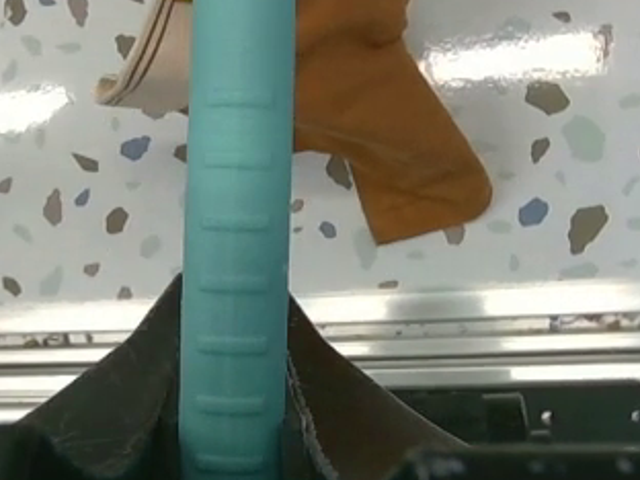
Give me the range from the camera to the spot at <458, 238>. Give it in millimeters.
419 mm
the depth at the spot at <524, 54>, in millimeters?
412 mm
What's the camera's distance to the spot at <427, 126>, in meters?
0.359 m
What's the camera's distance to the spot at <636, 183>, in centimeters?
40.6 cm
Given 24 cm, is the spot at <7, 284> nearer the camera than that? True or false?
false
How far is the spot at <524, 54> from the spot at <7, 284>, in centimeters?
31.0 cm
